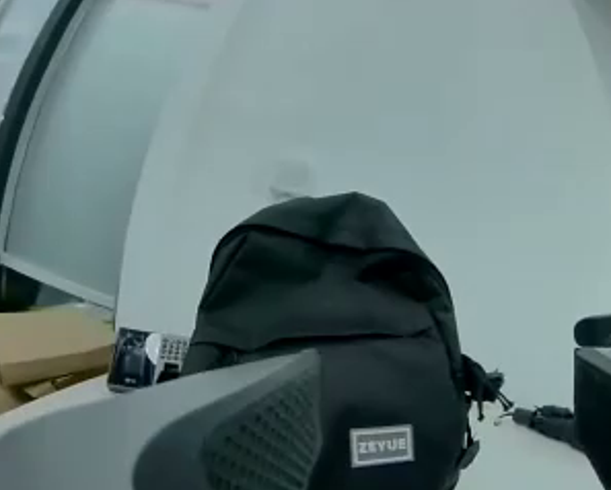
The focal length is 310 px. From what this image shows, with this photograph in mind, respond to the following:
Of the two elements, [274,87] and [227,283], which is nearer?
[227,283]

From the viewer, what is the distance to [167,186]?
31.87 inches

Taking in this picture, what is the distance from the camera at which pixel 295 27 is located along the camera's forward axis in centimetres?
81.3

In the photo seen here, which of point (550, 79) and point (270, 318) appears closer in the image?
point (270, 318)

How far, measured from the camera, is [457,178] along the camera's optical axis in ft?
2.51

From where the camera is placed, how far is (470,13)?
76.2cm

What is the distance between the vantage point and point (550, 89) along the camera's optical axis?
733 millimetres

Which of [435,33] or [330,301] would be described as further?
[435,33]

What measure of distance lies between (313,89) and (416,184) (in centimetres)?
38.1

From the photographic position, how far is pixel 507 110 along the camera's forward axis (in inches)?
29.54

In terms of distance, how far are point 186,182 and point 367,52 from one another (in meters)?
0.60

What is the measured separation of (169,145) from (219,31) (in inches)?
13.21

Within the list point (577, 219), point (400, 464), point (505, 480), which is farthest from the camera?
point (577, 219)

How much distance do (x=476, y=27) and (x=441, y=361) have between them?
41.02 inches

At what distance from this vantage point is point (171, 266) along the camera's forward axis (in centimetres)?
81.9

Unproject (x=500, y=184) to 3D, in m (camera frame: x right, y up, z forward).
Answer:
(0.544, 0.173, 0.751)

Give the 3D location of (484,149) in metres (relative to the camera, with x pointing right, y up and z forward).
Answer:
(0.495, 0.279, 0.758)

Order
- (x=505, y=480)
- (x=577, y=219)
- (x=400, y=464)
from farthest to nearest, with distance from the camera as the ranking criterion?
(x=577, y=219) → (x=505, y=480) → (x=400, y=464)

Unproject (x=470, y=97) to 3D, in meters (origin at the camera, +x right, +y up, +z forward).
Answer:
(0.455, 0.444, 0.763)

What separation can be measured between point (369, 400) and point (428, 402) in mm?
54

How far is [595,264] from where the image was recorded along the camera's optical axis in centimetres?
71.2

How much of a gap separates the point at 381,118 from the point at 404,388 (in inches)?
28.38

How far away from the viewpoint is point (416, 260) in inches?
11.57
